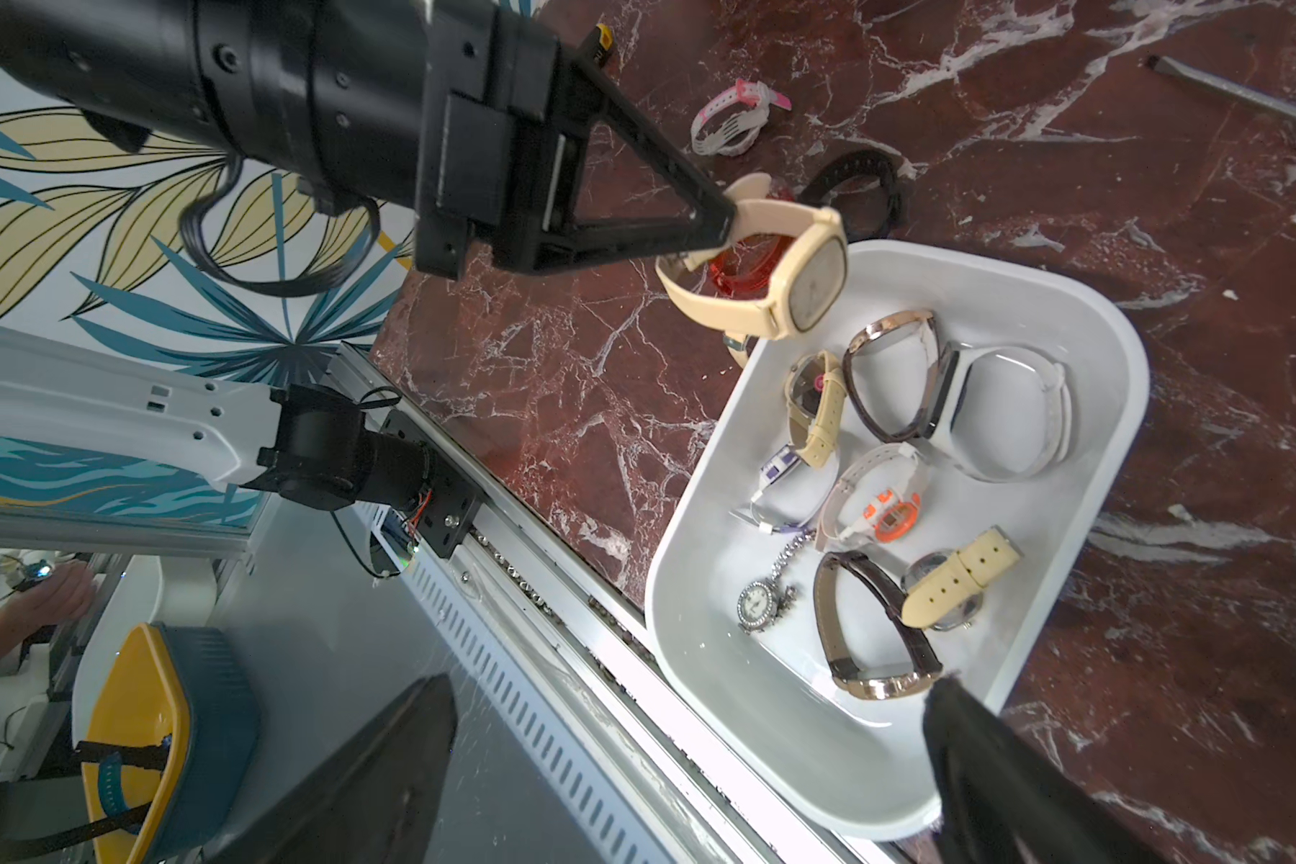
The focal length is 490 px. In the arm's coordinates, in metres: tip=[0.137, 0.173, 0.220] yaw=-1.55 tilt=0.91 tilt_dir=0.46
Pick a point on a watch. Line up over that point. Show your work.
Watch: pixel (861, 682)
Going straight down, the gripper lands at: (862, 641)
Offset right in the image ≈ 0.003 m
Offset up in the image ≈ -0.016 m
Image right, in the arm's axes = (cos(yaw), sin(yaw)) = (cos(-1.55), sin(-1.55)) = (0.021, -1.000)
Image up, in the arm's axes = (-sin(yaw), cos(yaw)) = (1.000, 0.021)
Move = offset right × image right + offset up × image up = 0.003 × (0.021, -1.000) + (-0.016) × (1.000, 0.021) = (-0.016, -0.003) m
Goal = tip + move = (0.137, 0.173) + (-0.016, -0.003) = (0.121, 0.170) m
Length of the move = √((-0.016)² + (-0.003)²) = 0.016 m
Already lined up (within 0.02 m)? 0.016 < 0.02, so yes
